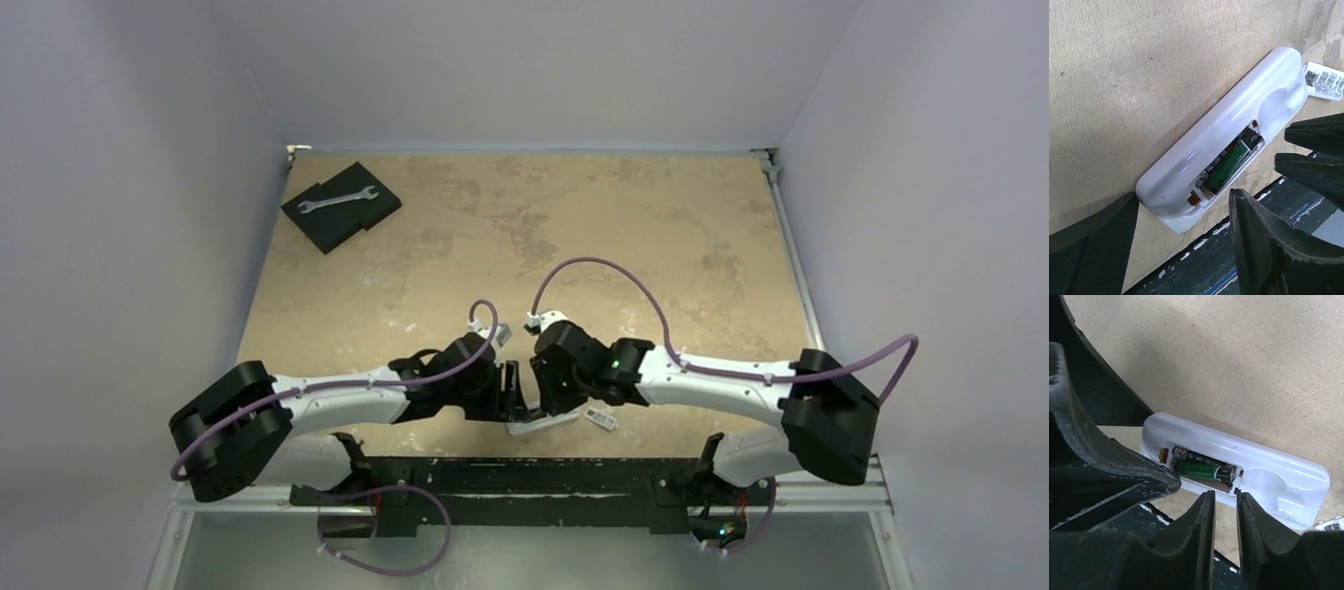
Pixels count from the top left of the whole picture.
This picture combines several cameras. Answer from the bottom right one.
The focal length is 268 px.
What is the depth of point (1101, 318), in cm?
19.0
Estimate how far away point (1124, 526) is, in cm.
24.0
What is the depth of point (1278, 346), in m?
0.17
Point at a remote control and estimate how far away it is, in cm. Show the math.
Pixel: (1284, 480)
Edge pixels: (1141, 435), (1322, 503)
Apparent span = √((1322 − 1141)² + (503 − 435)²) = 193 px
Actual span ≈ 13.0 cm
Depth = focal length × actual span / apparent span = 268 × 13.0 / 193 = 18.1 cm
